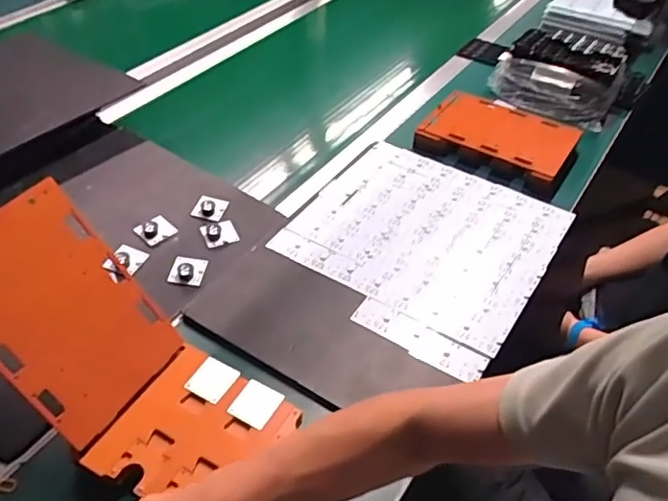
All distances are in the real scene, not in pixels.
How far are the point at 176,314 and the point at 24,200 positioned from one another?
24.2 cm

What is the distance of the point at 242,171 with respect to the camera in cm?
190.9

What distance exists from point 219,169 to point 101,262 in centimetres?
126.7

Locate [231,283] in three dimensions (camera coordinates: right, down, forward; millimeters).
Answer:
(-139, 45, 800)

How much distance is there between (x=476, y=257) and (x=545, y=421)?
1.499ft

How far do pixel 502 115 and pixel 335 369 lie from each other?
22.12 inches

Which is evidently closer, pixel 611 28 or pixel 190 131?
pixel 611 28

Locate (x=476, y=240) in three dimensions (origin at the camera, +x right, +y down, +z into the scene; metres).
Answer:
(0.203, -0.014, 0.840)

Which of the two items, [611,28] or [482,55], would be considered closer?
[611,28]

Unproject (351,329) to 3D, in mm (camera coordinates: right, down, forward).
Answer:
(22, 100, 746)

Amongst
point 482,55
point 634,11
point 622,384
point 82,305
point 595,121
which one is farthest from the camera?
point 482,55

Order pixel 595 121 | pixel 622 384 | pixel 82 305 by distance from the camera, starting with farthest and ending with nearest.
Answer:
1. pixel 595 121
2. pixel 82 305
3. pixel 622 384

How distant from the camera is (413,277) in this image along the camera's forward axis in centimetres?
79.8

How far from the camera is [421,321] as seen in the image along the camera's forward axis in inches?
29.37

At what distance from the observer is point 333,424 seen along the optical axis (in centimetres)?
49.2

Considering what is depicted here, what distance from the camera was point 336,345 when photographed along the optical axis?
730 mm

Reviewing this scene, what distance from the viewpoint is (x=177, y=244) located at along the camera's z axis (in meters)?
0.841

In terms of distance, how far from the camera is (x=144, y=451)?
603 millimetres

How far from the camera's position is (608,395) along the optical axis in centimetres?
33.3

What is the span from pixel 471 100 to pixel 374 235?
1.154 ft

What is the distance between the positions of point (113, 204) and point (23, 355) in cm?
35.1

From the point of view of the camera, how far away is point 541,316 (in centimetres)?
102.1

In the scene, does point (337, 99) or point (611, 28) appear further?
point (337, 99)
